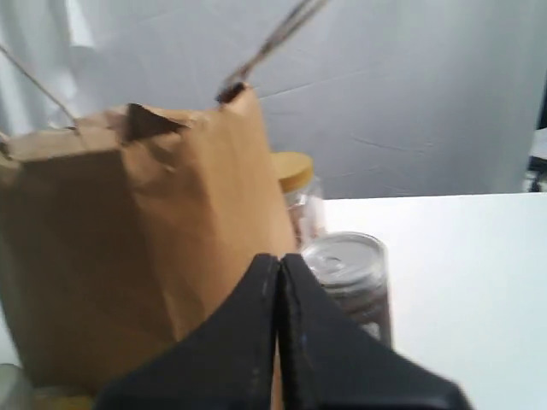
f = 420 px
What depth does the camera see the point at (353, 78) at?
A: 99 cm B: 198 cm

A

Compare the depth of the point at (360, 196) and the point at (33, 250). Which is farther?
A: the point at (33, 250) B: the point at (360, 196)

B

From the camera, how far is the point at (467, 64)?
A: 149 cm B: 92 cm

B

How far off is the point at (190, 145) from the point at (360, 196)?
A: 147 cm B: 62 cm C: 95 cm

C

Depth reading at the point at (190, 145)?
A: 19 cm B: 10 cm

A

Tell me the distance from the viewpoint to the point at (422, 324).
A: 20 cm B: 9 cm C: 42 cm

C

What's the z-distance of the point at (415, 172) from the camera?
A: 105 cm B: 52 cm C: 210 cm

A

